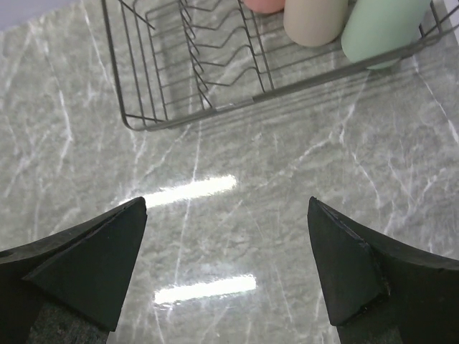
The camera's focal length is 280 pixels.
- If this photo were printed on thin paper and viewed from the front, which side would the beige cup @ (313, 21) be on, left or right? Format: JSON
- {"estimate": "right"}
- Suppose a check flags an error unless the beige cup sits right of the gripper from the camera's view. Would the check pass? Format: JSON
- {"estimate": "yes"}
